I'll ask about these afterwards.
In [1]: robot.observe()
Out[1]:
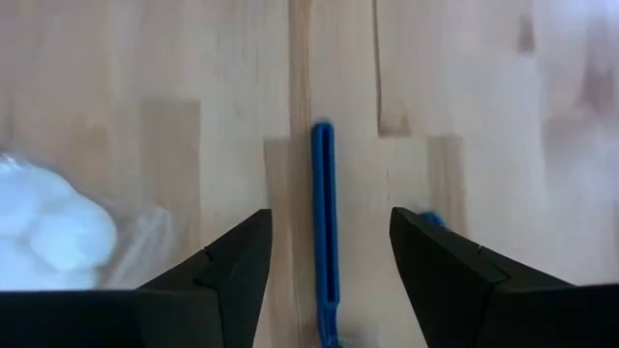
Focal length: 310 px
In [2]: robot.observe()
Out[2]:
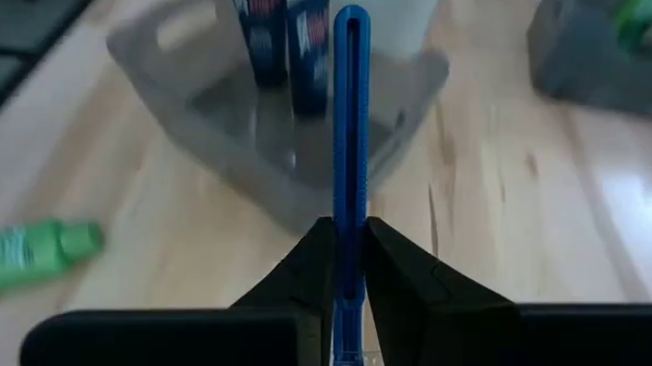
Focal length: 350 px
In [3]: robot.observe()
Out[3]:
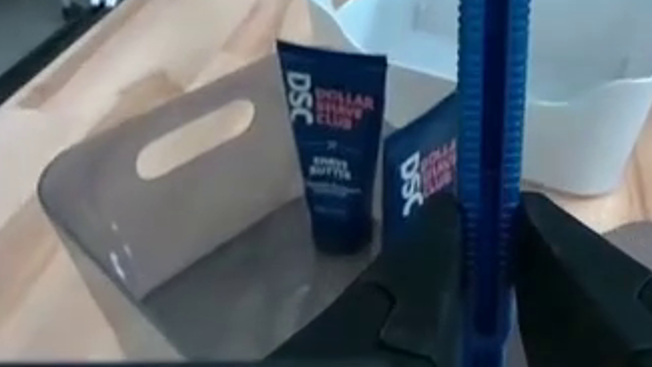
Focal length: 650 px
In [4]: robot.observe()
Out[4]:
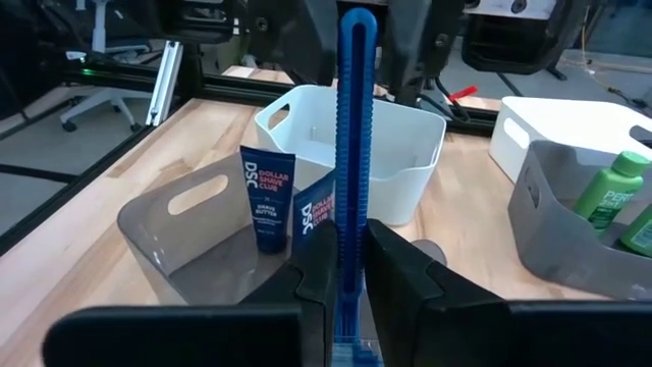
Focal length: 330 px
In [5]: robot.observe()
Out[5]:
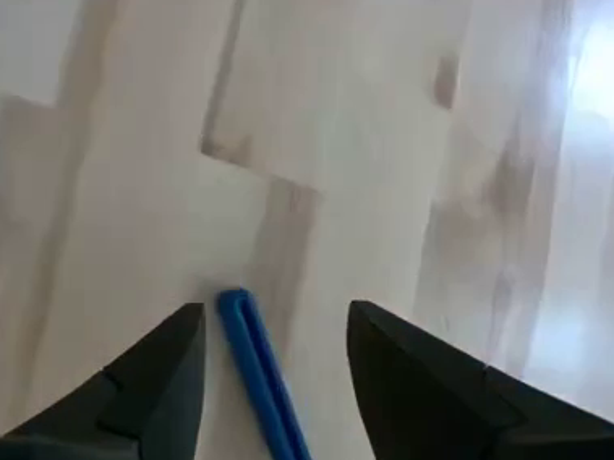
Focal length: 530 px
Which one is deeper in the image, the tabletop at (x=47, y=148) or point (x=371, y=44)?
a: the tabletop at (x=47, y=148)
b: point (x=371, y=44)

b: point (x=371, y=44)

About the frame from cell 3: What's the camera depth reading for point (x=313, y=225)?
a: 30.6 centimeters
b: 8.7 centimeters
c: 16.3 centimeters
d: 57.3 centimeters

a: 30.6 centimeters

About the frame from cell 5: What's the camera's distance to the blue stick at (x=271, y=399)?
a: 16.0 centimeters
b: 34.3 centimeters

a: 16.0 centimeters

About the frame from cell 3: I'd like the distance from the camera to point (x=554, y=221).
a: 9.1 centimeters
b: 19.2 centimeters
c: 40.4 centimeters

a: 9.1 centimeters

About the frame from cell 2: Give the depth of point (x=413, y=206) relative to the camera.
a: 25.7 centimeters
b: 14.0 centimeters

a: 25.7 centimeters

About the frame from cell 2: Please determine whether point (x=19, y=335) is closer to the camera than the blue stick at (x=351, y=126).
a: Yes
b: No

b: No

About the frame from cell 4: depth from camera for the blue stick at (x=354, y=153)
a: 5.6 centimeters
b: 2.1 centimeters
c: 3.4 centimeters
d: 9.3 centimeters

d: 9.3 centimeters

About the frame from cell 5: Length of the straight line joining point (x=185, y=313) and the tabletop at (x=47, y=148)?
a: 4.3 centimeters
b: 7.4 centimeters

b: 7.4 centimeters

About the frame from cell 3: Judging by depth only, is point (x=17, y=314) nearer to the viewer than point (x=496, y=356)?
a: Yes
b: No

b: No

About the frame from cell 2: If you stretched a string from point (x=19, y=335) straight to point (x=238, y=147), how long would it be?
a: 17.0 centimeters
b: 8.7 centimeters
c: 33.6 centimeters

a: 17.0 centimeters

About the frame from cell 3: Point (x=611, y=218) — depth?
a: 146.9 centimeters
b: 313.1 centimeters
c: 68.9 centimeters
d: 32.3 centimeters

d: 32.3 centimeters

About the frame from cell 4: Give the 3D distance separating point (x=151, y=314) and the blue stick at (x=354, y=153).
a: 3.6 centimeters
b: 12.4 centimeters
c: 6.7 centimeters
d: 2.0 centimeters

c: 6.7 centimeters

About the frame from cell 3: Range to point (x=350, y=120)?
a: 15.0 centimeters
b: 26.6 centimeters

b: 26.6 centimeters

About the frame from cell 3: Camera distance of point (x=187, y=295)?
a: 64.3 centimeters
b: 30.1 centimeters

b: 30.1 centimeters

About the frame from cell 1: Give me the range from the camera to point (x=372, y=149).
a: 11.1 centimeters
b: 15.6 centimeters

b: 15.6 centimeters

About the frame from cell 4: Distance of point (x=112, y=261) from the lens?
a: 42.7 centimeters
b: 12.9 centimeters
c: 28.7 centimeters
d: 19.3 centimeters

c: 28.7 centimeters

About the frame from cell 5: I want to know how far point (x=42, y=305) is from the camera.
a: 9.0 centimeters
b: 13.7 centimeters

b: 13.7 centimeters

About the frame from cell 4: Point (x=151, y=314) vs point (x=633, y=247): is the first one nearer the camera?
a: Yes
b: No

a: Yes

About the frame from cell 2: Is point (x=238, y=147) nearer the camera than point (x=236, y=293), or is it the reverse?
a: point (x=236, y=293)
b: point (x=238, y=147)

b: point (x=238, y=147)

